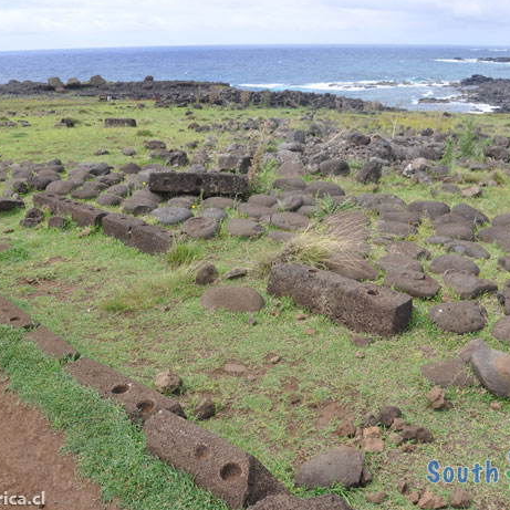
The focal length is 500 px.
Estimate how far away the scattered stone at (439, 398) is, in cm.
339.0
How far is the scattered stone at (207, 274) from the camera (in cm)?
543.0
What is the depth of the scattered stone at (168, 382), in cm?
369.5
